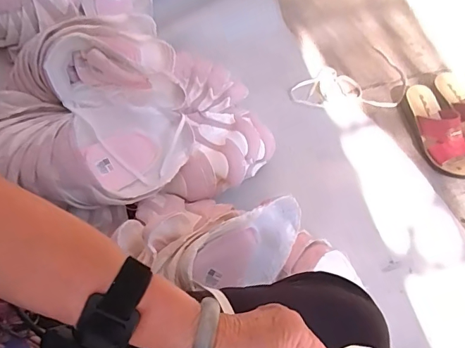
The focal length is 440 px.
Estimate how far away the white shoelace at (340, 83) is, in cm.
99.3
